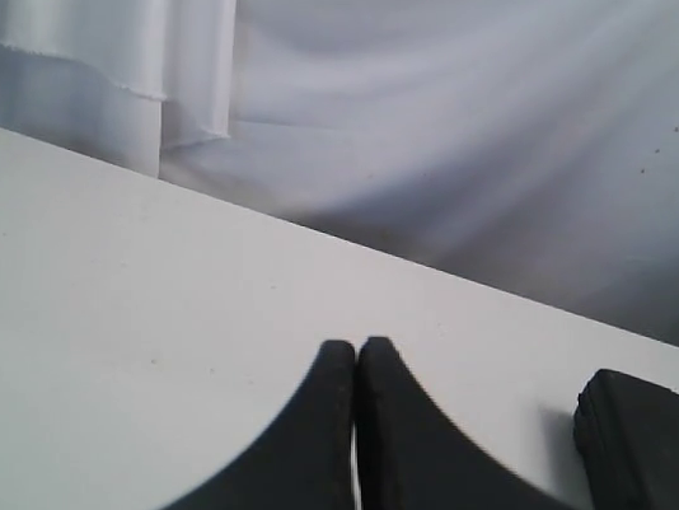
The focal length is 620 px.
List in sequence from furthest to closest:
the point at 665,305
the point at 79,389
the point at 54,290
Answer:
the point at 665,305 → the point at 54,290 → the point at 79,389

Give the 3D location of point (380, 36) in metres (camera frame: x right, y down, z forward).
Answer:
(0.053, -0.283, 0.804)

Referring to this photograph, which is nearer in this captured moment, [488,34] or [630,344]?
[630,344]

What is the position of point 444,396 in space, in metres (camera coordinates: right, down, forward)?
(0.086, 0.115, 0.513)

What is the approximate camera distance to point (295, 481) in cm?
6.9

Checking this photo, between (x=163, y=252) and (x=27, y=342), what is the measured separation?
0.17 metres

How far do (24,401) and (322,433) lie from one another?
38.5 cm

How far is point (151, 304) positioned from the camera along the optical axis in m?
0.52

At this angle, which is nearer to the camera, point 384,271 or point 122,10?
point 384,271

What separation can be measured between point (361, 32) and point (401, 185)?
0.693 ft

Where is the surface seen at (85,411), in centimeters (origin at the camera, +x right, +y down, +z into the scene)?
(-16.2, 10.0, 40.9)

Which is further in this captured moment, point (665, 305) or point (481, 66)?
point (665, 305)

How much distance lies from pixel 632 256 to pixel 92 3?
798 mm

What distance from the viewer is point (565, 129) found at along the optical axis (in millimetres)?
828

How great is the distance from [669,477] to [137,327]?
389mm

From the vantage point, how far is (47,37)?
804mm

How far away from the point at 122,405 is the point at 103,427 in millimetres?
23

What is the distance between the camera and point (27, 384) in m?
0.42

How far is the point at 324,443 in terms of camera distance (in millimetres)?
79

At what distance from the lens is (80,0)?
2.551 ft

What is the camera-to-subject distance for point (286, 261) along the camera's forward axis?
0.64 m

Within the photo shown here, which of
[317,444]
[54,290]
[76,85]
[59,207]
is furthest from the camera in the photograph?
[76,85]

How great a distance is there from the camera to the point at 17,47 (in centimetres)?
80.3
